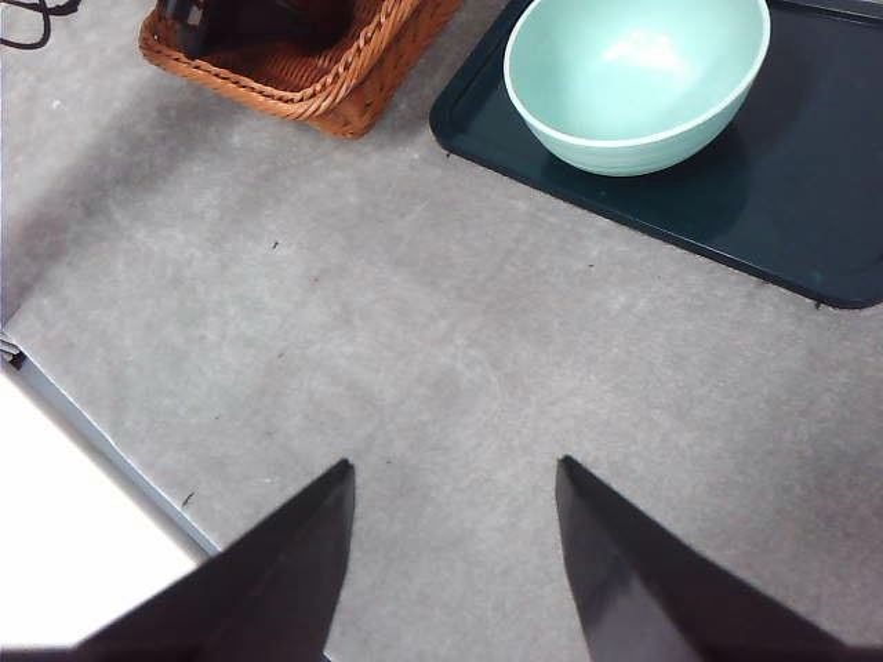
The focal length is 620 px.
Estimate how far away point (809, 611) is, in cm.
23.7
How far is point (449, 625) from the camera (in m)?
0.274
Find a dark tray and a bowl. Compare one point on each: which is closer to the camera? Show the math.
Dark tray: pixel (780, 200), depth ≈ 30.1 cm
Bowl: pixel (624, 86), depth ≈ 34.8 cm
Depths: 30.1 < 34.8
Closer: dark tray
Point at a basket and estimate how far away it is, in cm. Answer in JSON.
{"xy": [338, 88], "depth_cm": 34.2}
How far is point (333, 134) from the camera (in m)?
0.415
